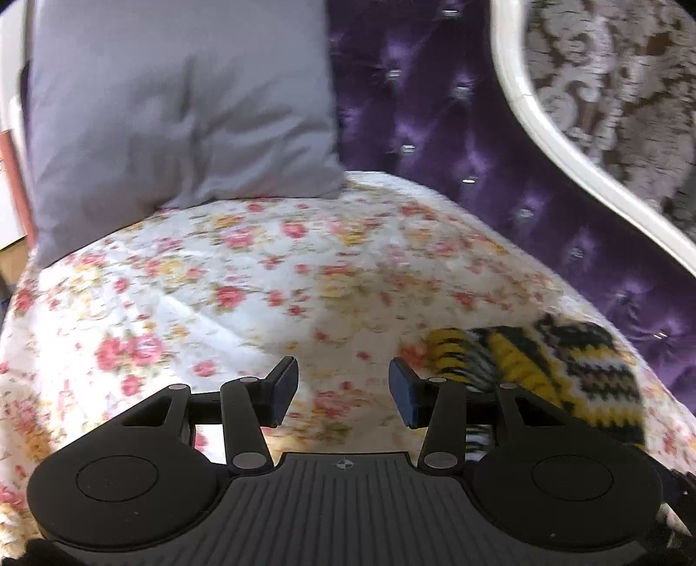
Prompt: camera distance: the grey pillow at (173, 109) less than the spot at (261, 206)?
a. No
b. Yes
Response: b. Yes

Prompt: So how far away from us is the small knitted garment at (561, 374) in this picture?
a. 19.4 cm
b. 41.5 cm
c. 89.0 cm
Response: a. 19.4 cm

Prompt: Which of these is closer to the viewer: the spot at (424, 213) or the flowered bed cover at (243, 278)?
a. the flowered bed cover at (243, 278)
b. the spot at (424, 213)
Response: a. the flowered bed cover at (243, 278)

Prompt: The small knitted garment at (561, 374) from the grey pillow at (173, 109), distance?
a. 36.6 cm
b. 24.2 cm
c. 16.0 cm
Response: a. 36.6 cm

Prompt: What is the depth value of the spot at (409, 141)?
a. 41.1 cm
b. 89.4 cm
Response: a. 41.1 cm

Prompt: Distance of the purple tufted headboard at (478, 152) from the lens?
a. 38.1 cm
b. 55.6 cm
Response: a. 38.1 cm

Prompt: From the camera, how far is the spot at (224, 313)?
a. 22.2 cm
b. 35.6 cm
Response: a. 22.2 cm

Prompt: distance the flowered bed cover at (243, 278) and the purple tufted headboard at (478, 152)
a. 11.1 cm
b. 34.0 cm
c. 19.5 cm
Response: b. 34.0 cm

